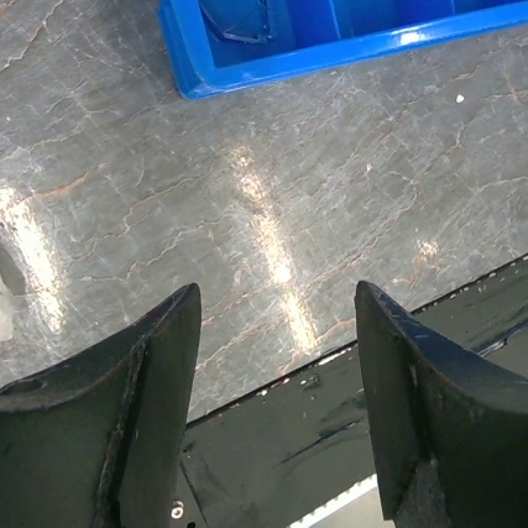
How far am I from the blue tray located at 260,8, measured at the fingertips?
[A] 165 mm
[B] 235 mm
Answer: B
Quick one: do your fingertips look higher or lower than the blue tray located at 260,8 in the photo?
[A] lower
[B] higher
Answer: A
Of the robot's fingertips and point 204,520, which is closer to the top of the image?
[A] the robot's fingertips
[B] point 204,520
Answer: A
